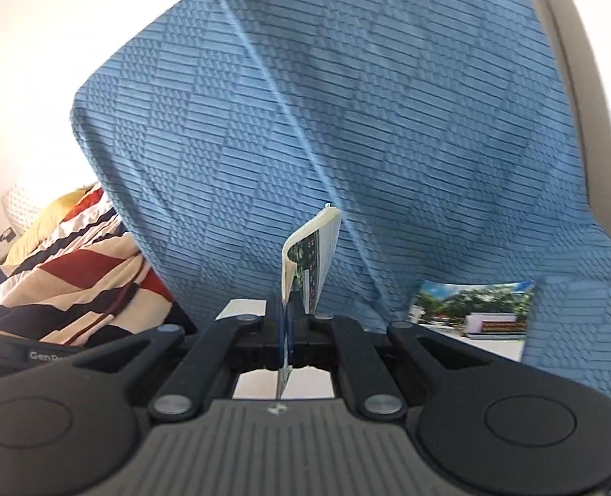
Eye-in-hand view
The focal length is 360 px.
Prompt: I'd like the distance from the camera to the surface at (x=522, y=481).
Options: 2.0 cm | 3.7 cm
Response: 3.7 cm

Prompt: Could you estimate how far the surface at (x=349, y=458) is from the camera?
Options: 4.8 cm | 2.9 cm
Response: 4.8 cm

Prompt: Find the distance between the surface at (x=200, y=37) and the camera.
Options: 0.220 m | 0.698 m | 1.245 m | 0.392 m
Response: 0.392 m

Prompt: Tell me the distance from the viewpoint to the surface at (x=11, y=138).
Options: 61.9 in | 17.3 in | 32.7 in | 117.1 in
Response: 61.9 in

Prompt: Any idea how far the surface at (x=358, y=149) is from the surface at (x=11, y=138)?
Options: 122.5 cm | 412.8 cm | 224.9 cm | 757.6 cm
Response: 224.9 cm

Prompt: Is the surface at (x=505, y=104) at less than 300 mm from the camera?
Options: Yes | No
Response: No

